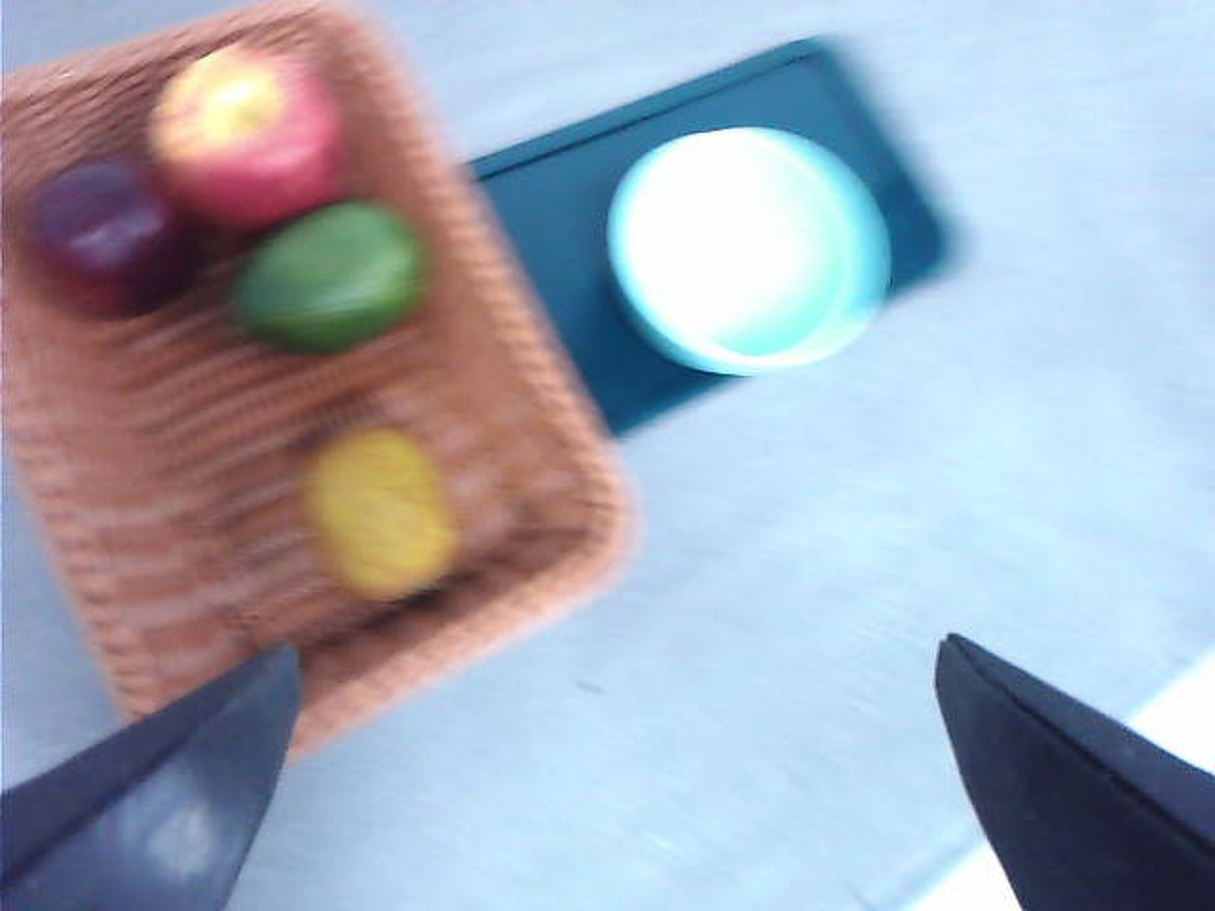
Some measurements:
(1) Give me the range from the camera to the yellowish fruit.
Solution: approx. 33.9 cm
(2) Does the yellowish fruit fit in 13 cm of space side to side?
Solution: yes
